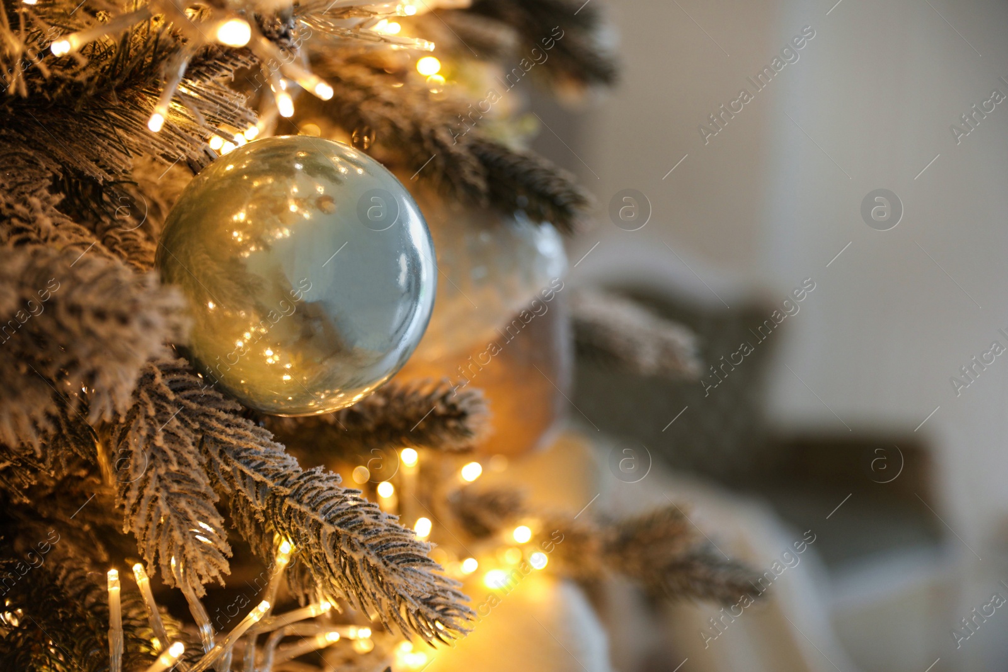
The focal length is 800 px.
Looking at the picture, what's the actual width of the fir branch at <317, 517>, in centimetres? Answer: about 3.0 cm
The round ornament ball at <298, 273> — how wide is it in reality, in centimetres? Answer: about 7.9 cm
